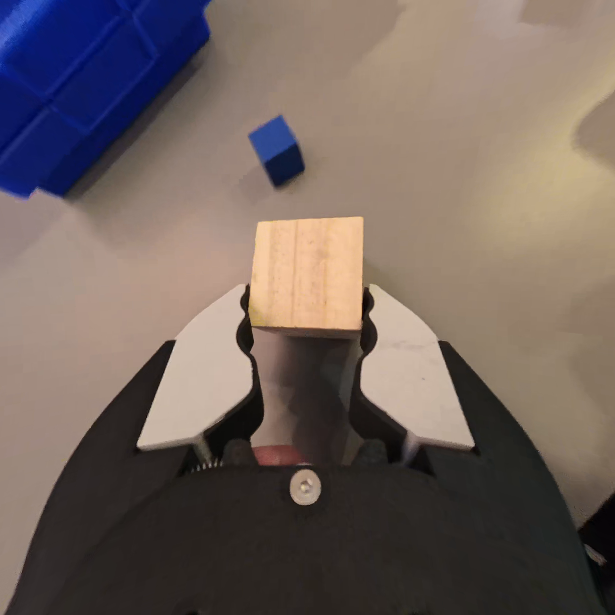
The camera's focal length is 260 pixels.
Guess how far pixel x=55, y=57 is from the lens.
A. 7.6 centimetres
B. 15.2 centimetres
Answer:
B
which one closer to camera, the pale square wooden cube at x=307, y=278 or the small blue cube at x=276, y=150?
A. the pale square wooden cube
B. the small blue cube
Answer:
A
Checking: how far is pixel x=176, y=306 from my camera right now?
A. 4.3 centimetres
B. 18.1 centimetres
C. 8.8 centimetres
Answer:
B
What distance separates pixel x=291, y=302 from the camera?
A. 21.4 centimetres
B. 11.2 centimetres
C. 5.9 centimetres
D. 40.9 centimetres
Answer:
B
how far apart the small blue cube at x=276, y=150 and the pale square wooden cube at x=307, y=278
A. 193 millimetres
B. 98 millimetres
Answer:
B
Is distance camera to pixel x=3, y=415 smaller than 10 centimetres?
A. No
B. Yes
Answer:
A
